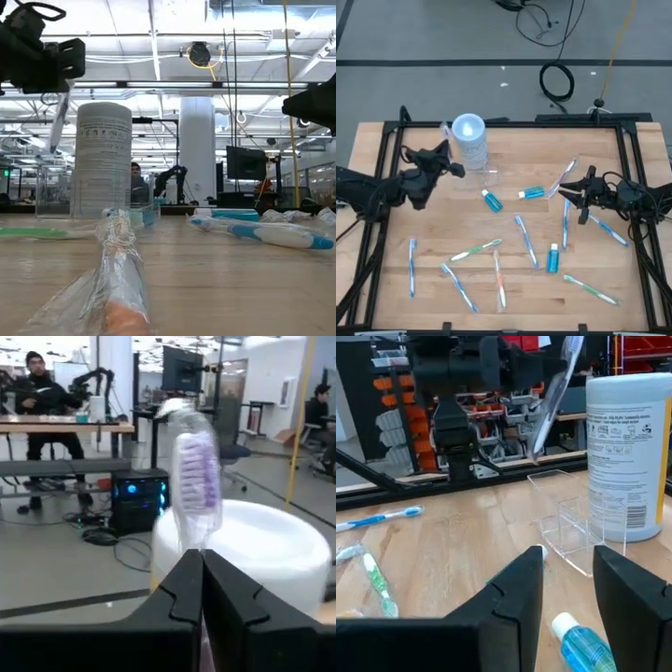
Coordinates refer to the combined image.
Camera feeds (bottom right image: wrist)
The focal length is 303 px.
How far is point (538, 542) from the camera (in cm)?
44.0
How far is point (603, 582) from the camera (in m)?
0.092
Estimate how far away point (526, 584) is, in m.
0.074
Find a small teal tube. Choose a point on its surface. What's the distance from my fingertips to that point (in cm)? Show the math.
Where the fingertips would meet: pixel (567, 557), depth ≈ 10.9 cm
Small teal tube: pixel (578, 644), depth ≈ 24.2 cm
Forward = object depth - fingertip depth = 24.2 - 10.9 = 13.3 cm
Right of the fingertips ≈ 2.2 cm
Down from the fingertips ≈ 9.3 cm
Total distance = √(forward² + right² + down²) = √(13.3² + 2.2² + 9.3²) = 16.4 cm
